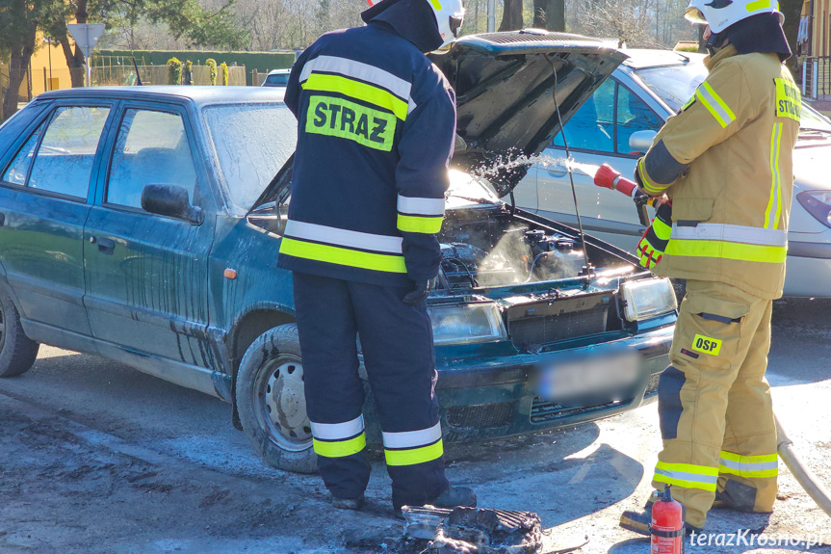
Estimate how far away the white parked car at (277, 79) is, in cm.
1192.2
